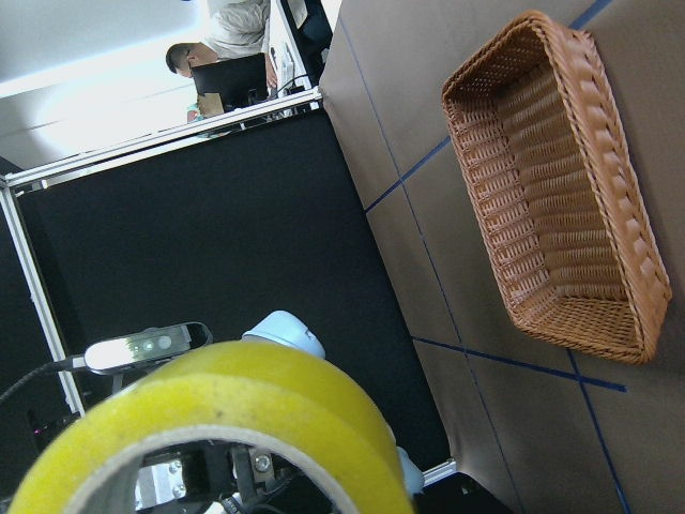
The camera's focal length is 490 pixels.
1. What's the camera depth reading for pixel (431, 455)?
Looks like 1.45 m.
2. Find the distance between pixel (120, 395) and the camera.
That's 0.13 m.
3. From where this photo was taken, how far away is pixel (653, 114)?
Estimated at 0.43 m.
4. Given pixel (242, 305) and pixel (438, 334), return the one farther from the camera.
Pixel (242, 305) is the farther one.
